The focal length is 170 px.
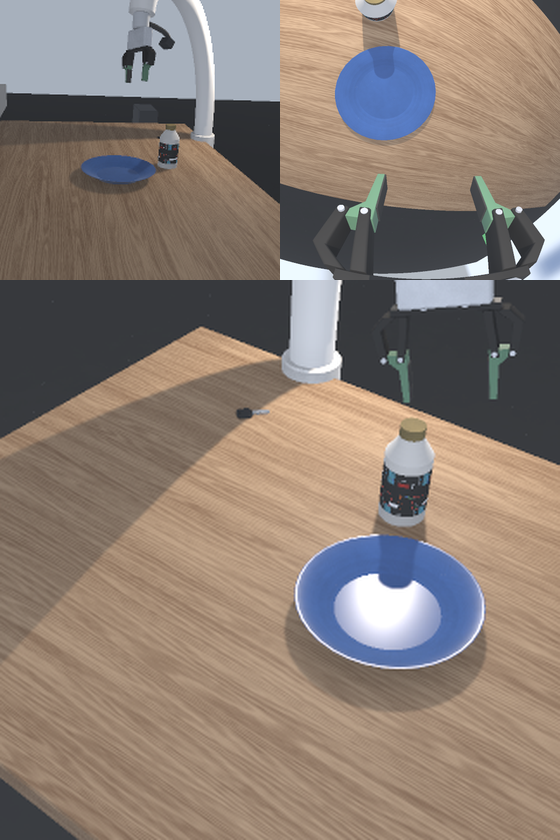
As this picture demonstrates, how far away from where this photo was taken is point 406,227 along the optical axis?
193.8 centimetres

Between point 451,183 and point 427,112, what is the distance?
0.978 ft

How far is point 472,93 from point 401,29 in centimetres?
21.6

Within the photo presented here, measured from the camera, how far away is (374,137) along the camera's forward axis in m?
0.374

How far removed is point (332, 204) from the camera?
4.744 feet

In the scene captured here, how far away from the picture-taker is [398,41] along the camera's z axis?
0.289m

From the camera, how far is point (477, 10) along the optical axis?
0.894 ft

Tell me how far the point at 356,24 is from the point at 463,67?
0.771 ft

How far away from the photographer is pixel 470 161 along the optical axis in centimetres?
52.0

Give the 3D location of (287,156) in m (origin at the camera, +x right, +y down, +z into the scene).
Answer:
(-0.362, 0.046, 0.376)

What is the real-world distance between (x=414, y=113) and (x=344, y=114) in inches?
5.93

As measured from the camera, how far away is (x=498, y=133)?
47.7 centimetres

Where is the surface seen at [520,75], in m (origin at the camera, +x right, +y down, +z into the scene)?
(0.264, -0.168, 0.378)

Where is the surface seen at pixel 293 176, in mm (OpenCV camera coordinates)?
(-381, 113, 418)

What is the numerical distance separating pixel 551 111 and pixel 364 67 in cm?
59.0

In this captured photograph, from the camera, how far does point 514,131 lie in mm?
487

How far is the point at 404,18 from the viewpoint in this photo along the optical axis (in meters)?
0.264
